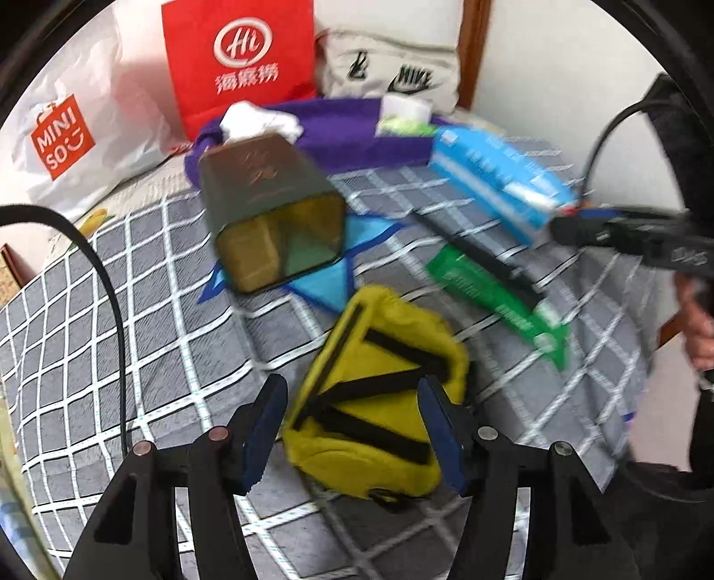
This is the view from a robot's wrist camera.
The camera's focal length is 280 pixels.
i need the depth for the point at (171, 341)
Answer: 14.8 centimetres
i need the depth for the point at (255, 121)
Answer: 25.1 centimetres
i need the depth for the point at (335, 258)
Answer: 19.2 centimetres
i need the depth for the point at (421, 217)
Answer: 22.7 centimetres
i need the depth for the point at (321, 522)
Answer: 10.2 centimetres
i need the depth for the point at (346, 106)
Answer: 36.2 centimetres
